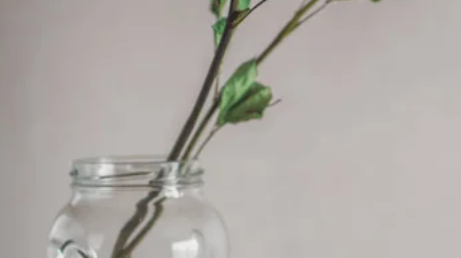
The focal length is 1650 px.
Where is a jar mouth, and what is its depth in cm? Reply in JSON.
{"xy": [134, 171], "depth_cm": 87.0}
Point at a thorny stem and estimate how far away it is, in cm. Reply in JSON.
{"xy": [172, 157], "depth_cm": 89.0}
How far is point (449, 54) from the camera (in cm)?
115.2
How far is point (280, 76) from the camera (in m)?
1.154
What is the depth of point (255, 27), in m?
1.149
